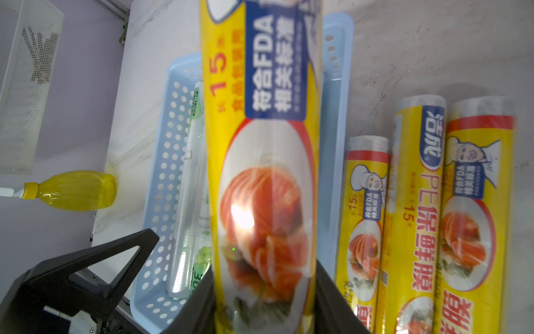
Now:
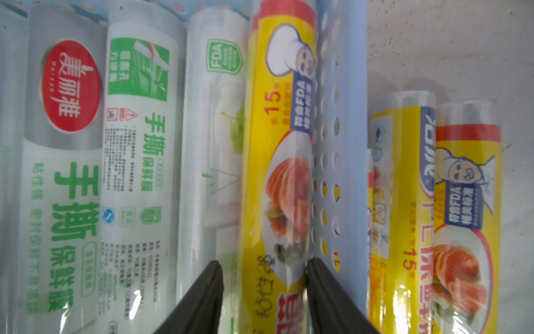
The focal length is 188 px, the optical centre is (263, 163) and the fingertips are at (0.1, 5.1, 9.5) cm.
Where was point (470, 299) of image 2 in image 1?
[469, 255]
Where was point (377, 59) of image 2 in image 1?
[411, 74]
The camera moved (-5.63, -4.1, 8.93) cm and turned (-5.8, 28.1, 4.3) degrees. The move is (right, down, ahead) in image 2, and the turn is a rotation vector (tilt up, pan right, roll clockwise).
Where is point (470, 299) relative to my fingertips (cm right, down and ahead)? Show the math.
Match in image 1: (469, 255)
Lens distortion: small
With the camera's turn undone = (469, 255) rotated by (5.8, -28.1, -4.3) degrees = (330, 202)
Disparity in x = 330 − 470 = -140 px
Pixels from centre = 330 − 263 = 67 px
Depth = (focal length × move right − pixels from centre × move ahead) / disparity = (188 × (-5.63) − 67 × 8.93) / (-140) = (-1058.44 − 598.31) / (-140) = -1656.75 / (-140) = 11.8 cm
Right of the camera ≈ 13.0 cm
Down from the camera ≈ 8.0 cm
From the fingertips = (right, down, depth) − fingertips = (13.0, 8.0, 11.8) − (0.1, 5.1, 9.5) = (12.9, 2.9, 2.3) cm
Between the fingers? no
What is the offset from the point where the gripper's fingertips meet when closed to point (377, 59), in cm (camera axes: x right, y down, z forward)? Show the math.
Match in image 1: (411, 74)
Lens distortion: small
With the camera's turn undone = (411, 74) rotated by (5.8, -28.1, -4.3) degrees = (294, 64)
Disparity in x = 294 − 377 = -83 px
Pixels from centre = 294 − 263 = 31 px
Depth = (focal length × move right − pixels from centre × move ahead) / disparity = (188 × (-5.63) − 31 × 8.93) / (-83) = (-1058.44 − 276.83) / (-83) = -1335.27 / (-83) = 16.1 cm
Right of the camera ≈ 9.8 cm
Down from the camera ≈ -8.4 cm
From the fingertips = (right, down, depth) − fingertips = (9.8, -8.4, 16.1) − (0.1, 5.1, 9.5) = (9.7, -13.5, 6.6) cm
Between the fingers? no
